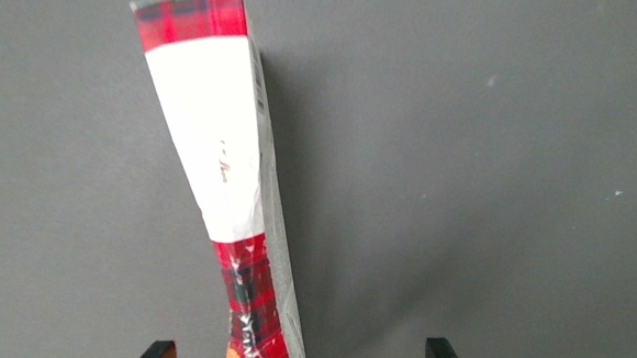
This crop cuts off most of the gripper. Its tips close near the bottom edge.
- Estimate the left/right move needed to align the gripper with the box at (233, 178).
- left by 2.2 cm
